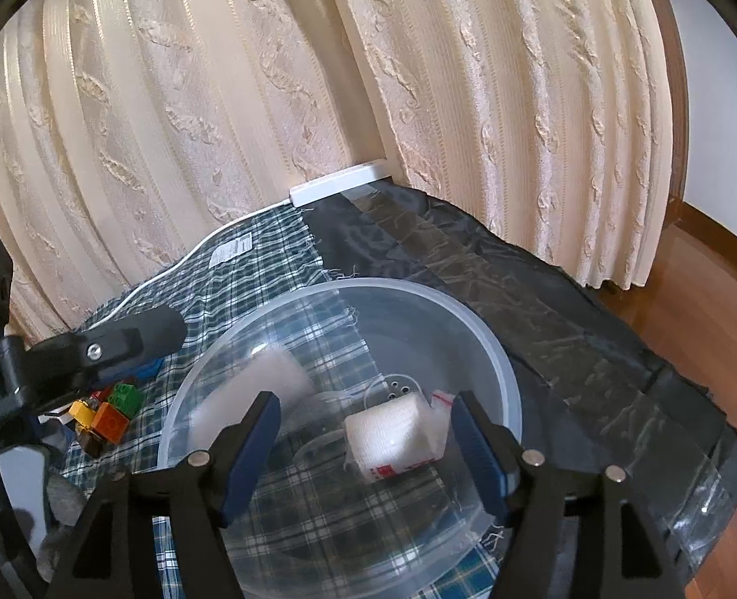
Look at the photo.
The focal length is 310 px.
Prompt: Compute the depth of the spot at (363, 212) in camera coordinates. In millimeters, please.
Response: ~428 millimeters

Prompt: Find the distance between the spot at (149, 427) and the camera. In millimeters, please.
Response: ~214 millimeters

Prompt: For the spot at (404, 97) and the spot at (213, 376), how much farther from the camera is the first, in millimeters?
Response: ~253 millimeters

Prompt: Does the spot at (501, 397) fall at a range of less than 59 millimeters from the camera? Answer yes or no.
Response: no

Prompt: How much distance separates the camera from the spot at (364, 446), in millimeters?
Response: ~128 millimeters

